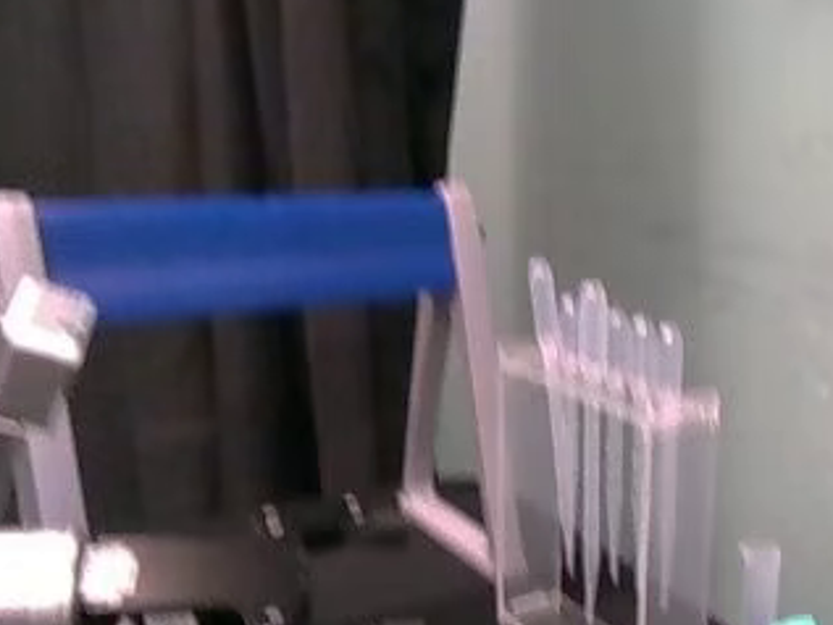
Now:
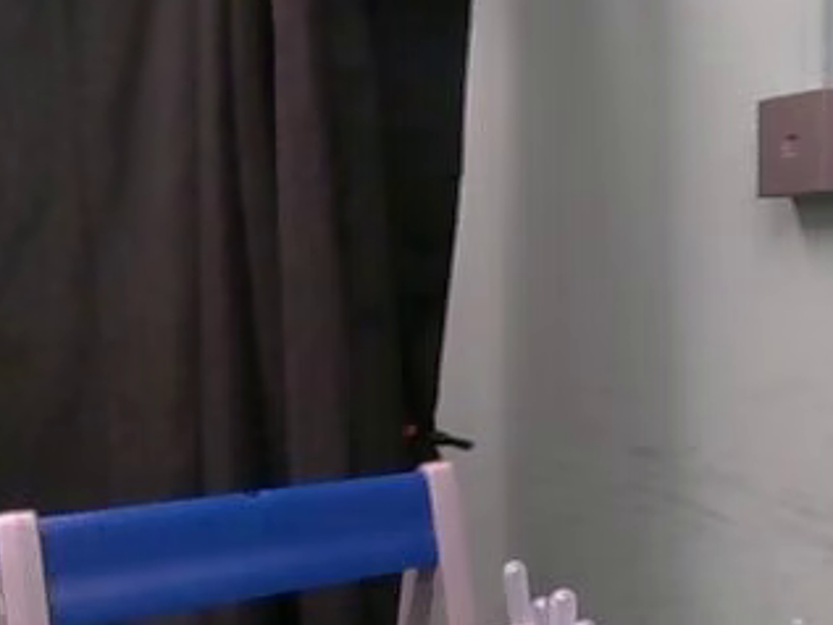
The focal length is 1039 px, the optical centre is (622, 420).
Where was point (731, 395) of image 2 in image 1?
[758, 154]
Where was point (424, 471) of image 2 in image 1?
[440, 192]
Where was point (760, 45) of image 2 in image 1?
out of view
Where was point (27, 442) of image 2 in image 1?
hidden
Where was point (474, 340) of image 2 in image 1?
[483, 127]
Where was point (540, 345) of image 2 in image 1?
[553, 124]
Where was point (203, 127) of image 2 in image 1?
out of view
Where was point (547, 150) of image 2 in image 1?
out of view
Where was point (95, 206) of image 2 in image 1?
out of view
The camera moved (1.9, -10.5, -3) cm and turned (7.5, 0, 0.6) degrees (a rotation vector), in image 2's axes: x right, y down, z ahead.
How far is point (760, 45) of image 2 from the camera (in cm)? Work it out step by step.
Match in image 1: out of view, so can't triangulate
Estimated depth ≈ 100.4 cm
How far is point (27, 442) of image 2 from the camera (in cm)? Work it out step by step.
Match in image 1: hidden, so can't triangulate
Estimated depth ≈ 122.0 cm
